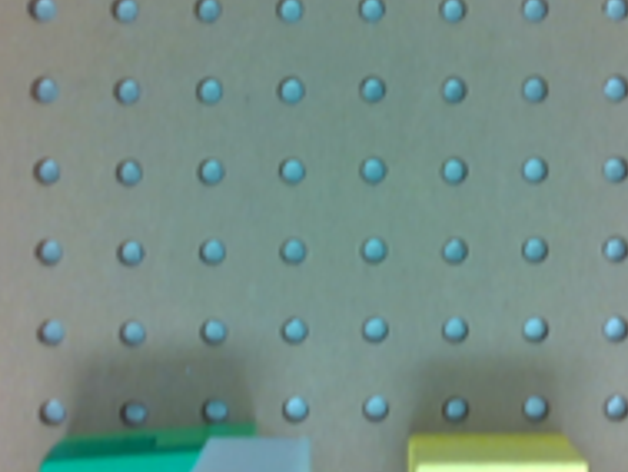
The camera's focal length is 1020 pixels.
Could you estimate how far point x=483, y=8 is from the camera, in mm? ~313 millimeters
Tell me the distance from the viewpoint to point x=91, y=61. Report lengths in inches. ~12.5 inches
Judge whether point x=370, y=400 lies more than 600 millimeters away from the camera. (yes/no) no
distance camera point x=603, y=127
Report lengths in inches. ~12.4 inches
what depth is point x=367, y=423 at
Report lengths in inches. ~12.7 inches
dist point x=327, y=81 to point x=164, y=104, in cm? ~5.1 centimeters
